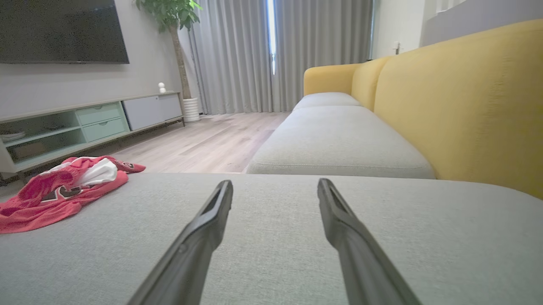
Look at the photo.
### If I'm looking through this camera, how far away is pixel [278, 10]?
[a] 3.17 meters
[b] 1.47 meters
[a]

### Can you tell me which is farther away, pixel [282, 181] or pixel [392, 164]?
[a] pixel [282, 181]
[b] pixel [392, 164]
[b]

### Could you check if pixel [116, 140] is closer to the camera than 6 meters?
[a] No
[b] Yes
[b]

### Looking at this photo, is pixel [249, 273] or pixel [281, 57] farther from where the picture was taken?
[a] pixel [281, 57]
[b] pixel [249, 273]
[a]

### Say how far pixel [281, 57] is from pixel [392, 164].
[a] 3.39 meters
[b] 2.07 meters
[a]

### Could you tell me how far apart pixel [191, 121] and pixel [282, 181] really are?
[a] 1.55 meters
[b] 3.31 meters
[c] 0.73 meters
[b]

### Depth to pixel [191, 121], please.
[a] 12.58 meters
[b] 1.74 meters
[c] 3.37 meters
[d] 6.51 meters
[c]

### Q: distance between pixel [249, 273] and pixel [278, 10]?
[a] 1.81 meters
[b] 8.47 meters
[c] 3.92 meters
[c]

